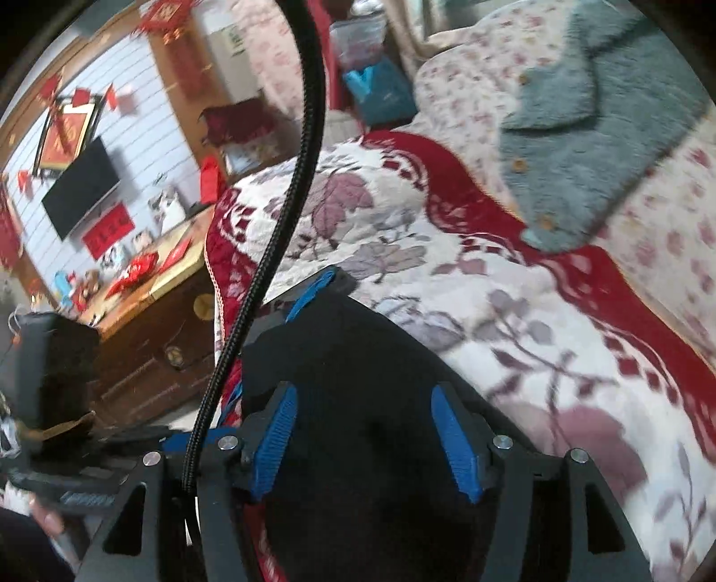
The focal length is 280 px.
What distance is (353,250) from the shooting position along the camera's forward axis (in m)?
0.412

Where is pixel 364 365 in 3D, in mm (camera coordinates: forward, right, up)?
(165, 3, -30)

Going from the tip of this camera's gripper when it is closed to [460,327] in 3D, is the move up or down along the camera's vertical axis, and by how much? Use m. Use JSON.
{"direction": "up", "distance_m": 0.028}

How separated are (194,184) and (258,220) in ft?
5.027

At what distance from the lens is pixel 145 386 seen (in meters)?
0.683

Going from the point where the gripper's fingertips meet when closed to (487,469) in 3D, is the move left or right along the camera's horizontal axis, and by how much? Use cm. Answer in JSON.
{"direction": "right", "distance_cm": 3.5}

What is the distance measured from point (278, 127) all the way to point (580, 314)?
1.437 meters

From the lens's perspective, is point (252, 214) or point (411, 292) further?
point (252, 214)

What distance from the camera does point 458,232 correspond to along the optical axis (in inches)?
15.86

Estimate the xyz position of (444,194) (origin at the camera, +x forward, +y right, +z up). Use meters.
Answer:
(0.446, 0.152, 0.221)

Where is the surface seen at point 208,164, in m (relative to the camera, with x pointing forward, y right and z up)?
(1.146, -0.810, 0.811)

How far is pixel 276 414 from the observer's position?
0.089 metres

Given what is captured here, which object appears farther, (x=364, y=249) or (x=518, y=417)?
(x=364, y=249)

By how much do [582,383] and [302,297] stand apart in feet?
0.956

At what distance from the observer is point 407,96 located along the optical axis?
28.92 inches

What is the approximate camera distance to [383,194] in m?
0.429

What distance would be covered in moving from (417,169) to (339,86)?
59.8 centimetres

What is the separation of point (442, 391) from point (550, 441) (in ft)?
0.348

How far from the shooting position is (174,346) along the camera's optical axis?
0.660 metres

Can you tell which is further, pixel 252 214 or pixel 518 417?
pixel 252 214

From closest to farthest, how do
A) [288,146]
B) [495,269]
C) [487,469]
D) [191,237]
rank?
[487,469] < [495,269] < [191,237] < [288,146]

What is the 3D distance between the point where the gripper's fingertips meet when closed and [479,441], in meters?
0.067

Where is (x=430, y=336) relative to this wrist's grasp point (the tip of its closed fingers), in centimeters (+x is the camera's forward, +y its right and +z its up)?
(7.6, 5.2, 2.2)

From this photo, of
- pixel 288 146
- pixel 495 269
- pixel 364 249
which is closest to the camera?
pixel 495 269

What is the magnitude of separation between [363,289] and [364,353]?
14.7cm

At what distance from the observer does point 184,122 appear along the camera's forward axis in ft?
3.589

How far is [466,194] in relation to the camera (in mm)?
447
